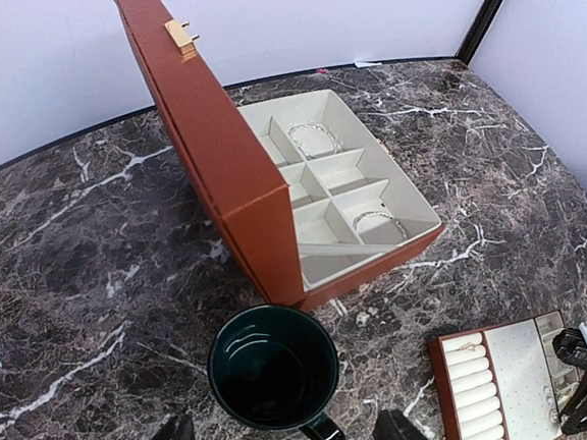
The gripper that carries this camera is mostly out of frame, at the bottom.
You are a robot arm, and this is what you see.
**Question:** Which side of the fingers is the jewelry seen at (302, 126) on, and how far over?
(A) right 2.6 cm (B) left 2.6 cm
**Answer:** (A)

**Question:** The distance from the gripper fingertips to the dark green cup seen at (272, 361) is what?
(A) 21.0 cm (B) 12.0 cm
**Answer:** (A)

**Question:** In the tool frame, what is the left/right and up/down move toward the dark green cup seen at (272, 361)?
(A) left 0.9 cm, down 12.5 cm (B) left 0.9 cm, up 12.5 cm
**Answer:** (A)

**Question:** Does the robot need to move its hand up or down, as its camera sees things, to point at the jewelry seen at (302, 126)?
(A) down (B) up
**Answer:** (B)

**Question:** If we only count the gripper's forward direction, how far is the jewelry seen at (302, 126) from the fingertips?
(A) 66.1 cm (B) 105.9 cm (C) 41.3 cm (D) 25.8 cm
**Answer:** (C)

